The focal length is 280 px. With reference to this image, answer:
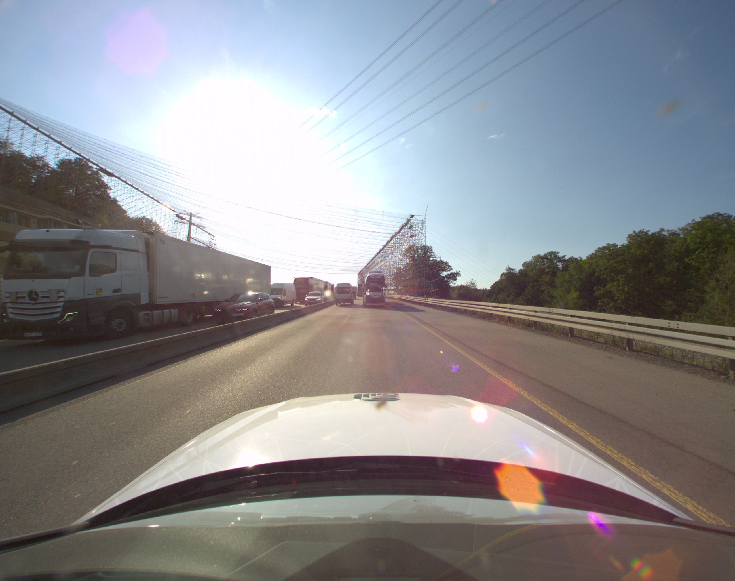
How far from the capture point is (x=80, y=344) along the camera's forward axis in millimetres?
8642

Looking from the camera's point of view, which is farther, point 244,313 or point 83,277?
point 244,313

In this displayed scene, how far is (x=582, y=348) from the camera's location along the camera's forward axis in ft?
23.1

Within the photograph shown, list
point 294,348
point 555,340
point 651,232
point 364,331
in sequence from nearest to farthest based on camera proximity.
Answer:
point 294,348, point 555,340, point 364,331, point 651,232

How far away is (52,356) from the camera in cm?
693

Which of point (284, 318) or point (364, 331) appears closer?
point (364, 331)

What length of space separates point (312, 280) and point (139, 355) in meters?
38.2

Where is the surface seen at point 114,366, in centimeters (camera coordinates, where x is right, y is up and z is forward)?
(-492, -146, 525)

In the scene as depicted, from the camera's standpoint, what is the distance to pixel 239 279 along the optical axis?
18459mm

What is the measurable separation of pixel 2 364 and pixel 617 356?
13.9 meters

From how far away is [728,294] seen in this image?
105 ft

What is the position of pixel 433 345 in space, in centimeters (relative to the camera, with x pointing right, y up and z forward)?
(170, -155, 762)

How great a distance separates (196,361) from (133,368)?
1.09 m

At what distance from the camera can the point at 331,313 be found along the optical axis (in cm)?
2018

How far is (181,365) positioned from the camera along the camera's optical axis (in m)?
5.97

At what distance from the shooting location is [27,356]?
7116 mm

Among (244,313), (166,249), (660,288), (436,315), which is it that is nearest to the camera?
(166,249)

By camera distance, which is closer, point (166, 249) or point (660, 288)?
point (166, 249)

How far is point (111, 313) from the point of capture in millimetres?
9321

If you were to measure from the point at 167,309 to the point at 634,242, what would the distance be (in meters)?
74.2

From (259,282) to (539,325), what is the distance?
762 inches

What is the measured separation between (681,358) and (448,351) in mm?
5172

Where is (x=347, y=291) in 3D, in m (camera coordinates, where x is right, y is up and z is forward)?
(-2.82, -0.28, 31.10)
